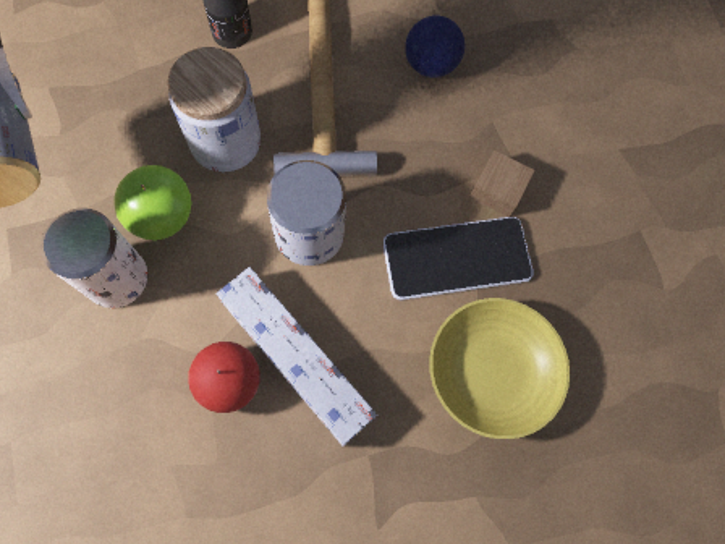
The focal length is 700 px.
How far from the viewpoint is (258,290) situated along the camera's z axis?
2.250 feet

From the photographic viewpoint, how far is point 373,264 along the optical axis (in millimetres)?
740

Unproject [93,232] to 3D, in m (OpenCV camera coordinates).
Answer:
(-0.238, -0.035, 0.609)

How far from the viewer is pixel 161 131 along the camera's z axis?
77.1cm

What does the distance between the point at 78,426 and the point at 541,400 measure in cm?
45.4

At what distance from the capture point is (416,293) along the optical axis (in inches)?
28.55

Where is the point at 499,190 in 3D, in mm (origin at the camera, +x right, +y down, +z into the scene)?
(144, -86, 737)

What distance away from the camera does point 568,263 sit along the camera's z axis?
0.751 meters

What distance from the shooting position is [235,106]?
2.126 ft

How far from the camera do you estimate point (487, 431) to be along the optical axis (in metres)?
0.673

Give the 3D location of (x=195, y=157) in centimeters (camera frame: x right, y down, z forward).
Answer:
(-18.2, -12.4, 75.2)

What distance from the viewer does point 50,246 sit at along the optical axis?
1.979ft

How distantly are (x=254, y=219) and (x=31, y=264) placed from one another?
0.238m

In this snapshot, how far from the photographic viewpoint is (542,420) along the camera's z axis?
677 mm
